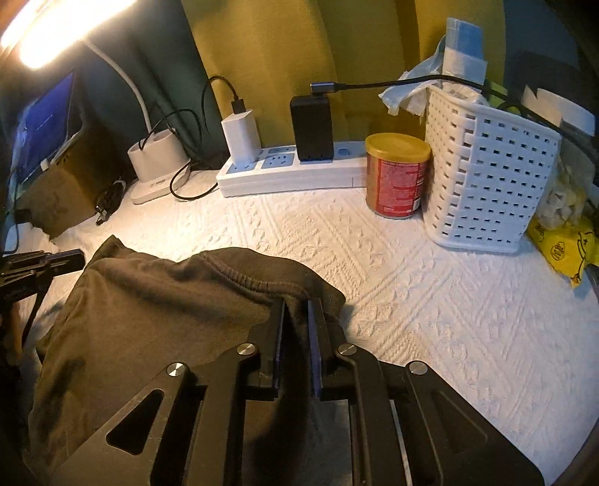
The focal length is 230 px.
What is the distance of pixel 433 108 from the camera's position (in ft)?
0.430

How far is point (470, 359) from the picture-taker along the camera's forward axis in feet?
0.306

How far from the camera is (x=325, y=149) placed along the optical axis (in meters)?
0.214

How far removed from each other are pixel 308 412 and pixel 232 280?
88mm

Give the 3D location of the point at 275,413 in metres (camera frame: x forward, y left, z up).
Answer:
(0.092, 0.011, -0.085)

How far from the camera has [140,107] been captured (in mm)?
242

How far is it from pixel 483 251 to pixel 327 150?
17.3cm

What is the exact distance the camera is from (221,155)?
308mm

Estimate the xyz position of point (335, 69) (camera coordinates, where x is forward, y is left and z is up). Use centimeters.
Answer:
(17.8, -3.8, 17.2)

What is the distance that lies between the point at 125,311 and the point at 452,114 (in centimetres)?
26.6

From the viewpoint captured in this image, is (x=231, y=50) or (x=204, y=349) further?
(x=231, y=50)

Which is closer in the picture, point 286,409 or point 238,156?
point 286,409

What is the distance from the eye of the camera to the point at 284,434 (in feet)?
0.280

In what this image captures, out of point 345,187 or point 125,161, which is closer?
point 345,187

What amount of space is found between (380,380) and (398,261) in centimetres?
11.0

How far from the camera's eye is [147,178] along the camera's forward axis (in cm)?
29.9

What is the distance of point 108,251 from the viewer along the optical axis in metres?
0.191
